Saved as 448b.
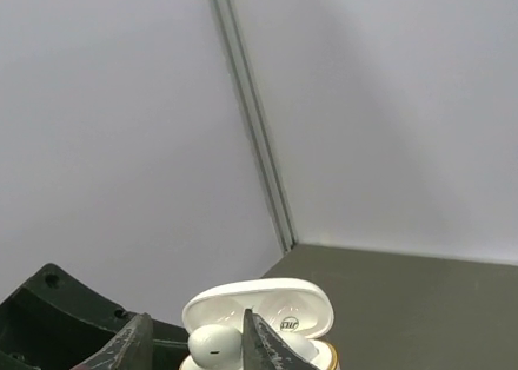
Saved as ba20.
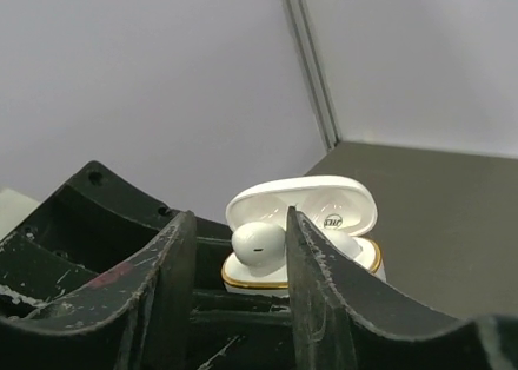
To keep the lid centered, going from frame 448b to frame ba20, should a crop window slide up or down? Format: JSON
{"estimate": "up"}
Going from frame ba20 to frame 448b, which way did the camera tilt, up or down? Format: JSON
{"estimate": "up"}
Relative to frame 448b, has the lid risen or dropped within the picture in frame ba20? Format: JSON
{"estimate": "risen"}
